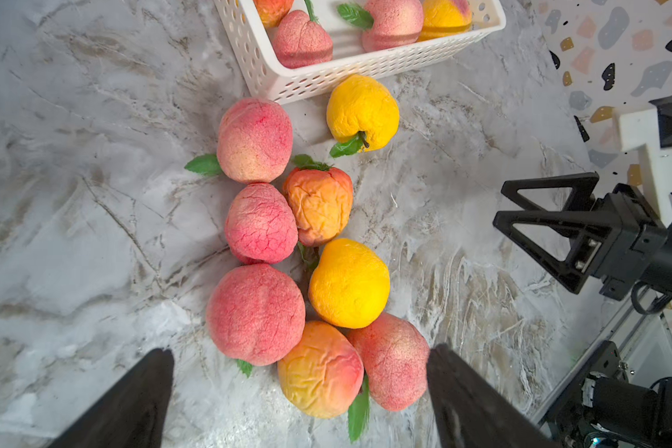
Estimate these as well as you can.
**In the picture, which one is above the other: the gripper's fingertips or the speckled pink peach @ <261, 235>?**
The speckled pink peach @ <261, 235> appears above the gripper's fingertips in the picture.

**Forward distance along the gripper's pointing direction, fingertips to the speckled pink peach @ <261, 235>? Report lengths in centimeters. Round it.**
Ignoring sideways offset, the speckled pink peach @ <261, 235> is ahead of the fingertips along the tool axis by 12 cm.

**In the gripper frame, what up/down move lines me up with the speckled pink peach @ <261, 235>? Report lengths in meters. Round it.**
The gripper's vertical error to the speckled pink peach @ <261, 235>, expressed in its own frame, is 0.04 m down.

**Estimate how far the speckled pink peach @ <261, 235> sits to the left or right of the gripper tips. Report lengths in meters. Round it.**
The side-to-side move that centers the gripper on the speckled pink peach @ <261, 235> is 0.03 m to the left.

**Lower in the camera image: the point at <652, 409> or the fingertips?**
The point at <652, 409> is lower in the camera image.

